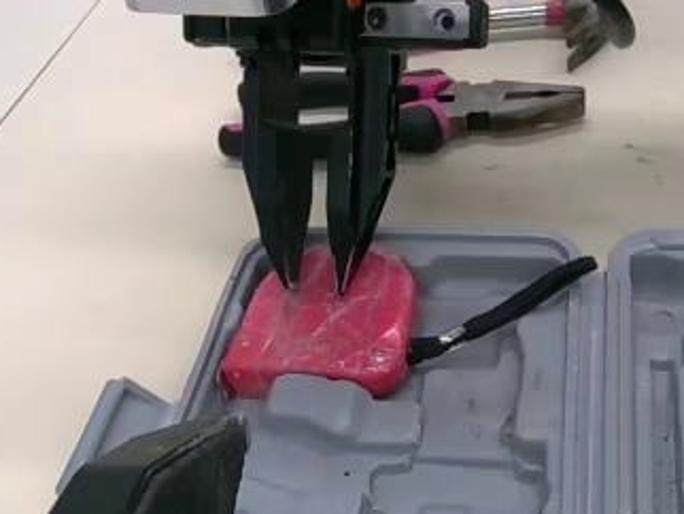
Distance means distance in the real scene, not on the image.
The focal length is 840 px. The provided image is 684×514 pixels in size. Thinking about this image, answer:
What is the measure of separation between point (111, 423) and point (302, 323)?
6.5 centimetres

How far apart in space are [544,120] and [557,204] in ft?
0.162

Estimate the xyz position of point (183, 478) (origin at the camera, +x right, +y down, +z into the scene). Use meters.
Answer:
(-0.015, 0.021, 0.080)

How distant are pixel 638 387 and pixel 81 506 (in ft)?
0.633

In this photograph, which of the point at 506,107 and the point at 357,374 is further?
the point at 506,107

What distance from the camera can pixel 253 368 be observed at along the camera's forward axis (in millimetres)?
263

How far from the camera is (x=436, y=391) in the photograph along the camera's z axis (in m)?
0.257

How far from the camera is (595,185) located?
0.327 metres

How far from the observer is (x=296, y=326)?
0.270 meters

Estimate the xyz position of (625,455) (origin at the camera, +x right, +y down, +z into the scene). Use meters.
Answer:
(0.075, 0.053, 0.212)

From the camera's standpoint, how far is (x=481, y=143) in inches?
14.18

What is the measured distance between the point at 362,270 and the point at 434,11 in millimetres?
86

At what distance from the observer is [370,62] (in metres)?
0.247

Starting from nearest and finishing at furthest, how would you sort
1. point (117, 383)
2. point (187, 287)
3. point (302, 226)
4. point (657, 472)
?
point (657, 472)
point (117, 383)
point (302, 226)
point (187, 287)

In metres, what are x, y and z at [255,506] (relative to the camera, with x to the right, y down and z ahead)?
(-0.025, 0.072, 0.241)

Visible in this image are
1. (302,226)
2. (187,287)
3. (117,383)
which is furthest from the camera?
(187,287)

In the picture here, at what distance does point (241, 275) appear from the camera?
0.978 ft

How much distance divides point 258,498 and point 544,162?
0.184 m

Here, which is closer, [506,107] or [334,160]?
[334,160]

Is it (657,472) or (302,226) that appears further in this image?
(302,226)

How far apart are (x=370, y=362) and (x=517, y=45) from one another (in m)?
0.219

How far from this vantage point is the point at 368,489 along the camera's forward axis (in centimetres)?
23.5

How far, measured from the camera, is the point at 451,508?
0.230 metres
